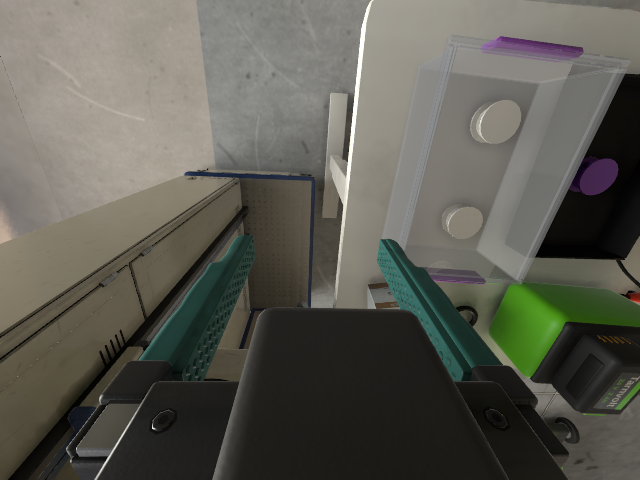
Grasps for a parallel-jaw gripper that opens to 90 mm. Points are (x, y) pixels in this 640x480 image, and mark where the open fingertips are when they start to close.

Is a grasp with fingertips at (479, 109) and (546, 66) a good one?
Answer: No

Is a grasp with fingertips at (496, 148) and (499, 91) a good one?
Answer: Yes

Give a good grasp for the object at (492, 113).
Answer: [[484, 151], [497, 92]]

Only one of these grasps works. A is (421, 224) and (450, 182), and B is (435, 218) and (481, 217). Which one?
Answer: B

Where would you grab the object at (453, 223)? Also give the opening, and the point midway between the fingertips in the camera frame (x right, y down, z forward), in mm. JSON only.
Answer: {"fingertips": [[443, 237], [475, 199]], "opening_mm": 73, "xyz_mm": [220, -33, 406]}

